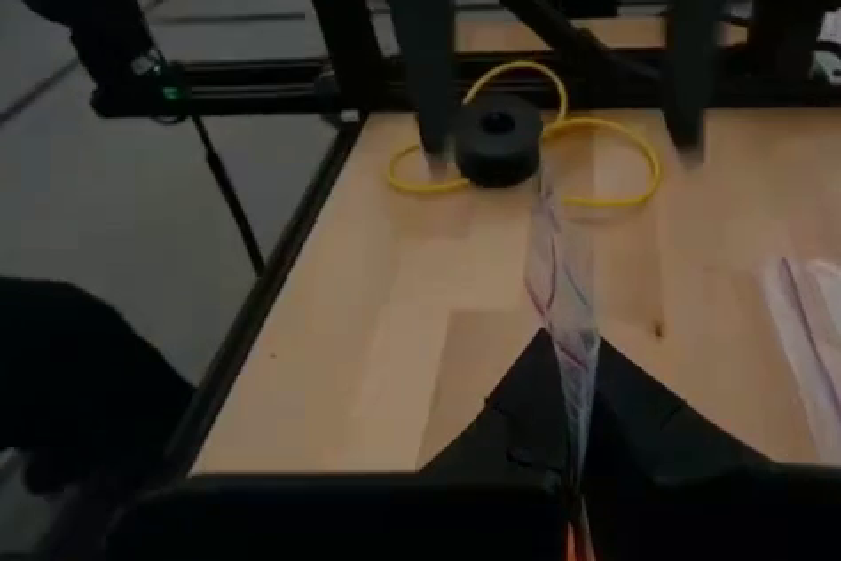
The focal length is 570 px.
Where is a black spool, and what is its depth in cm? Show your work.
Pixel: (497, 130)
Edges: (498, 94), (498, 187)
Apparent size = 187 − 94 = 93 px
Physical size ≈ 7.3 cm
Depth = focal length × physical size ÷ apparent size = 570 × 7.3 ÷ 93 = 44.7 cm
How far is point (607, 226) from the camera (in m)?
0.398
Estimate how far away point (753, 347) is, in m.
0.319
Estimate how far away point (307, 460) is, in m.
0.294
